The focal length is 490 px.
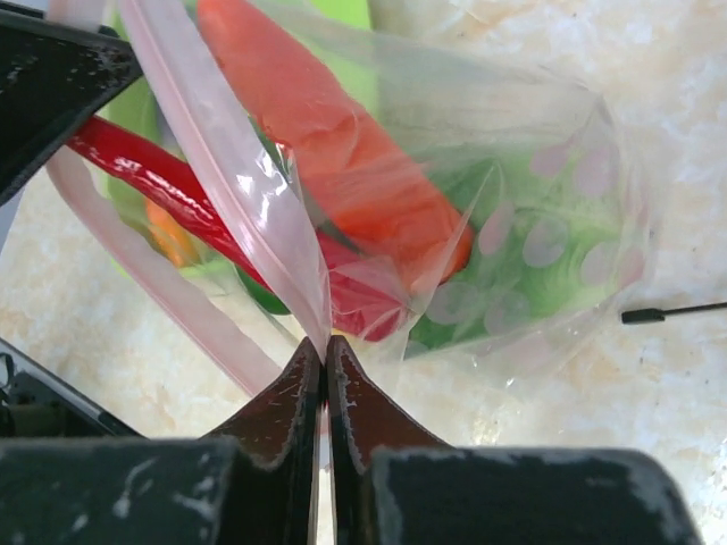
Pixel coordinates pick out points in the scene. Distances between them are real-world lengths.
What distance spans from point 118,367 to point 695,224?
525 mm

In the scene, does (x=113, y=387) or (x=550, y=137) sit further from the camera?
(x=113, y=387)

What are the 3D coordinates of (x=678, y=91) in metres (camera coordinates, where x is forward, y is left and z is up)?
(0.342, -0.213, 0.123)

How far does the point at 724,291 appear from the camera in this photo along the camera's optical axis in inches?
12.16

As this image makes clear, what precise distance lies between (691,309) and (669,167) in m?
0.095

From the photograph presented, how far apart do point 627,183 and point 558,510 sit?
1.184 feet

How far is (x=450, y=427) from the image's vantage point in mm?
358

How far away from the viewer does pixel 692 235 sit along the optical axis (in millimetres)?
321

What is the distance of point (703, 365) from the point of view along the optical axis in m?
0.305

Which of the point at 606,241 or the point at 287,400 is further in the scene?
the point at 606,241

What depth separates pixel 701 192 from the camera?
1.064 ft

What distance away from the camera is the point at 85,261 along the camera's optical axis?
563 mm

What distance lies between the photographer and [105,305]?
1.750 ft

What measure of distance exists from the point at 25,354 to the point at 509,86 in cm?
61.3

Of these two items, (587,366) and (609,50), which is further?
(609,50)

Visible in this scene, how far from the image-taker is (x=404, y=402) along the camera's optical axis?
37.5cm

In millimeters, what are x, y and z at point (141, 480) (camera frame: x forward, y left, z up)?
(31, 14, -13)
